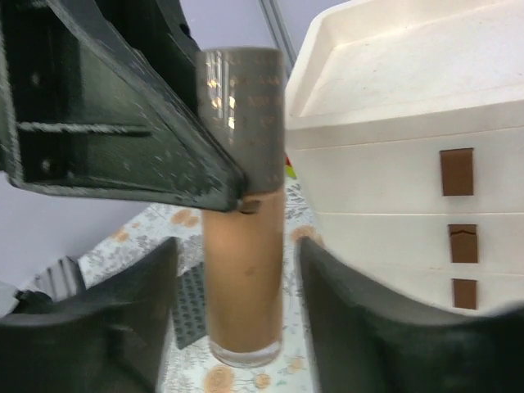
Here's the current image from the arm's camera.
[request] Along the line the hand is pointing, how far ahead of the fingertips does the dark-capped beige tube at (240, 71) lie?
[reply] approx. 1.8 centimeters
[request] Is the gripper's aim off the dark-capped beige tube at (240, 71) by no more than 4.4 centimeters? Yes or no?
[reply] no
